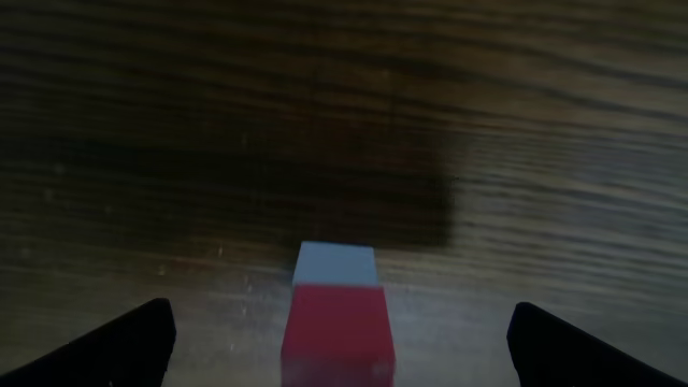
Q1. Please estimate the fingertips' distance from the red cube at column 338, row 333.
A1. 1.4 cm

